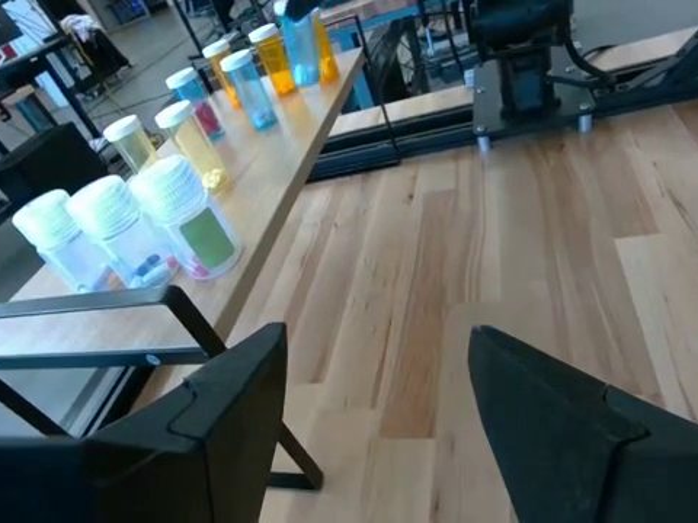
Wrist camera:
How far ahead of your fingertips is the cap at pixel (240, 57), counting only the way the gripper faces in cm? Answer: 31.3
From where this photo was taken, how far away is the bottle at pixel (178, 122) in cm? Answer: 31.4
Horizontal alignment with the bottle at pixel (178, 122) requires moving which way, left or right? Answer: left
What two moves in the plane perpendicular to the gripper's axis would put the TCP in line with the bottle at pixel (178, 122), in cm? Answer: left: 12.3, then up: 3.8
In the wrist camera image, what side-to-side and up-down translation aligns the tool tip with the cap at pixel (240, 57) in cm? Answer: left: 9.5, then up: 8.4
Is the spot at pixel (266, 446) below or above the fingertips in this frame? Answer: below
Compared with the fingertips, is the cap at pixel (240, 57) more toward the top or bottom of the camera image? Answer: top
